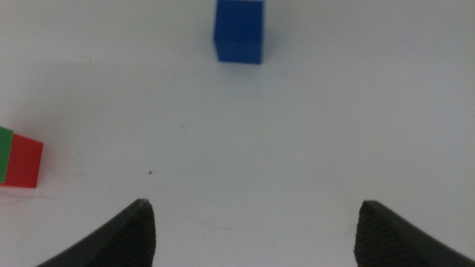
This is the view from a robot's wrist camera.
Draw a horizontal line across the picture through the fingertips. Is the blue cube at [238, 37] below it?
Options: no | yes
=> no
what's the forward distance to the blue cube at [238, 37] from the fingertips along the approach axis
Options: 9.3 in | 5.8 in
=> 9.3 in
